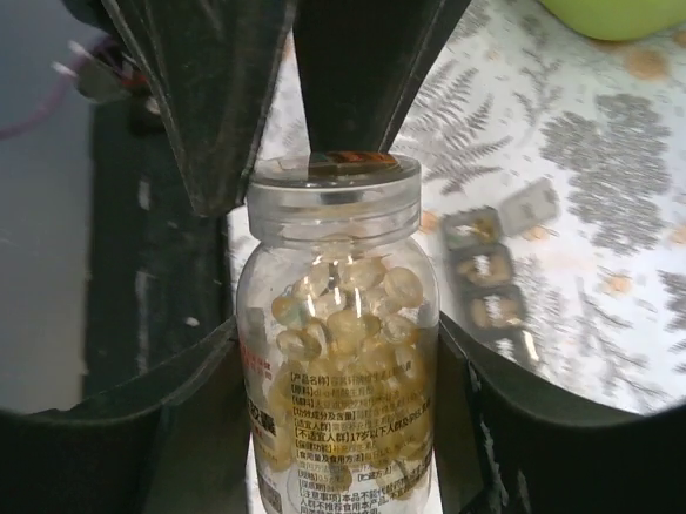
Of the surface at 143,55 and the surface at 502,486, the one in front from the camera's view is the surface at 502,486.
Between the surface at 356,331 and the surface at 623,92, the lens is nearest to the surface at 356,331.
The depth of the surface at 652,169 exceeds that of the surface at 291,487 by 21.6 centimeters.
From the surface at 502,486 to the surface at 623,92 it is 37.4 centimeters.
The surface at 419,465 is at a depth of 11.2 centimeters.
